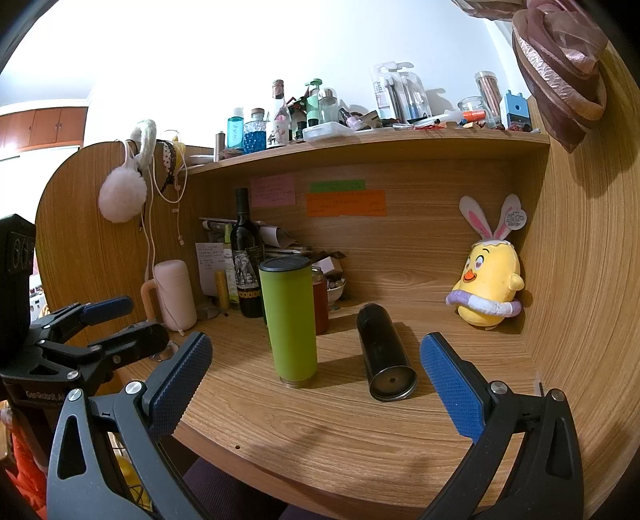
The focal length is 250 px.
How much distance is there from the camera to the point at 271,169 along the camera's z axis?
57.1 cm

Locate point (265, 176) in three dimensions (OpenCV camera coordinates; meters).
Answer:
(-0.147, -0.260, 0.675)

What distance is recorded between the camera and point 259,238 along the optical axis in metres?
0.548

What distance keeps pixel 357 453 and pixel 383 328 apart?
198 millimetres

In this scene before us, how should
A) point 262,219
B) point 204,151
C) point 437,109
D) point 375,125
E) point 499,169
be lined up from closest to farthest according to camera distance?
1. point 375,125
2. point 499,169
3. point 437,109
4. point 204,151
5. point 262,219

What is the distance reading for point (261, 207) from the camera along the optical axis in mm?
710

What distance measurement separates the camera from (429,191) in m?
0.516

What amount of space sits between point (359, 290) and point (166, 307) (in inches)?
19.08

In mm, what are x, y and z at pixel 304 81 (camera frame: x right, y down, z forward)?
(-34, -540, 571)

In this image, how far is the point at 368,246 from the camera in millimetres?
615

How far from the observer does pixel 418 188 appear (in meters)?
0.525

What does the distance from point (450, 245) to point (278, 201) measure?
18.72 inches

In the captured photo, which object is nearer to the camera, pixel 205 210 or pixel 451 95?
pixel 451 95

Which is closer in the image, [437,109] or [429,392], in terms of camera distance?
[429,392]

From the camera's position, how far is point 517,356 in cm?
30.3

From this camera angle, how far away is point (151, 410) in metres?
0.058

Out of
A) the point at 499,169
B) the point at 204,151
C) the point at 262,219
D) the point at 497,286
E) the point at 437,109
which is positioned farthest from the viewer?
the point at 262,219

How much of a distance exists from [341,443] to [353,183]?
1.798 ft

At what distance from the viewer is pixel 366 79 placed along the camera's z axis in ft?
1.664

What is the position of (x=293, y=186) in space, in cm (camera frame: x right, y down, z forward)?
(-6.1, -22.0, 65.3)

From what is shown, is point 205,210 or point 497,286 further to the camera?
point 205,210

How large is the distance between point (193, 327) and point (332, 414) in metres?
0.396

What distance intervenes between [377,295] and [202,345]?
580mm
